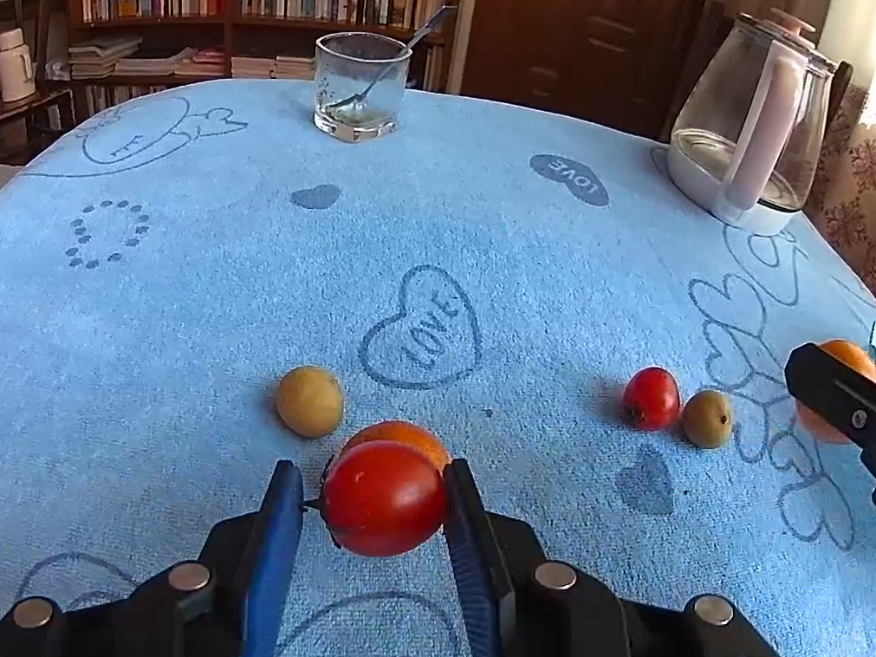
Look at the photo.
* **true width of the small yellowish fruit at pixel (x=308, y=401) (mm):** 27
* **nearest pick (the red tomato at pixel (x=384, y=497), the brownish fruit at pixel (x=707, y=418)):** red tomato
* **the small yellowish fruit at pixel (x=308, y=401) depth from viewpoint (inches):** 7.8
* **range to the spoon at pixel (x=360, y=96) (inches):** 15.4
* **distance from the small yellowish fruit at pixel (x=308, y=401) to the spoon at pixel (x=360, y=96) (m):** 0.289
